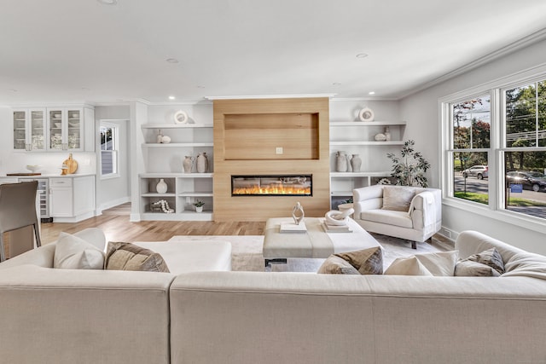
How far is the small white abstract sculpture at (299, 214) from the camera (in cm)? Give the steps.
Edges: (297, 201), (297, 225)
Physical size ~ 26.3 cm
Size in the image = 225 - 201 = 24 px
Focal length ~ 300 px
Distance from the camera = focal length * physical size / size in the image = 300 * 26.3 / 24 = 328.8 cm
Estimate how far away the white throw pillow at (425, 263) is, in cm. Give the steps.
Edges: (391, 263), (456, 263)
Physical size ~ 28.8 cm
Size in the image = 456 - 391 = 65 px
Distance from the camera = focal length * physical size / size in the image = 300 * 28.8 / 65 = 132.9 cm
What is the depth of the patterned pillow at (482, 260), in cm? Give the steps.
Edges: (455, 266), (504, 265)
Physical size ~ 21.9 cm
Size in the image = sqrt((504 - 455)**2 + (266 - 265)**2) = 49 px
Distance from the camera = focal length * physical size / size in the image = 300 * 21.9 / 49 = 134.1 cm
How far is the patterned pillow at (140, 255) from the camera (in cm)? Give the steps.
Edges: (104, 262), (167, 264)
Physical size ~ 29.5 cm
Size in the image = sqrt((167 - 104)**2 + (264 - 262)**2) = 63 px
Distance from the camera = focal length * physical size / size in the image = 300 * 29.5 / 63 = 140.5 cm
